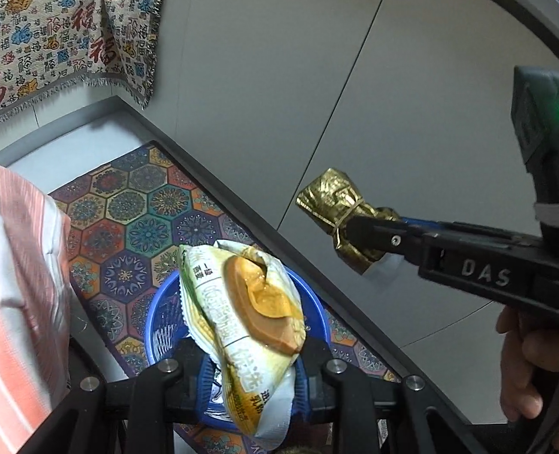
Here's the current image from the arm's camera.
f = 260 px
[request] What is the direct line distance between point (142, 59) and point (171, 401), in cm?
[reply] approx. 80.7 centimetres
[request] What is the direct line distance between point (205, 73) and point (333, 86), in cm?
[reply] approx. 31.6 centimetres
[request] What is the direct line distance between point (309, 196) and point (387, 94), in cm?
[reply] approx. 25.5 centimetres
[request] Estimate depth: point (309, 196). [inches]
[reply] approx. 6.7 inches
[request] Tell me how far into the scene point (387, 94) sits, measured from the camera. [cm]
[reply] approx. 31.3 centimetres
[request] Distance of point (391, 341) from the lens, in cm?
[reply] approx. 54.5 centimetres
